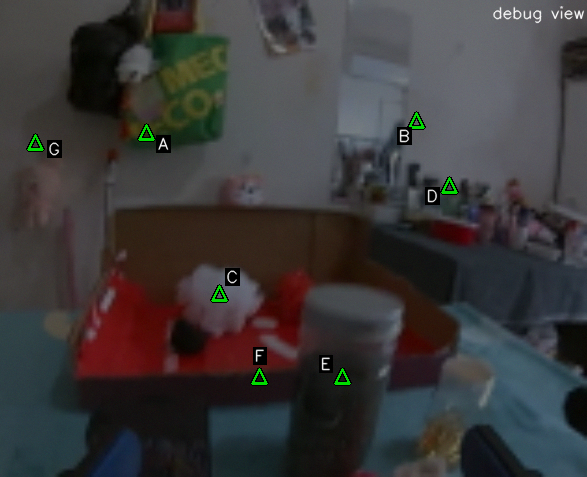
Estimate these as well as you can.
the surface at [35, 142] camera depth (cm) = 118.5
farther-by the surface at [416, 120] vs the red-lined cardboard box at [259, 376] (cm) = 125.8
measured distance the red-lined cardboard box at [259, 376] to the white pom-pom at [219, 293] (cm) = 15.1
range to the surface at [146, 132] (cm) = 114.4
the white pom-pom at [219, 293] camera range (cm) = 42.7
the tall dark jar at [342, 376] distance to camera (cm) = 20.0
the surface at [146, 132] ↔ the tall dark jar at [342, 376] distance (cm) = 114.3
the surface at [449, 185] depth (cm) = 165.0
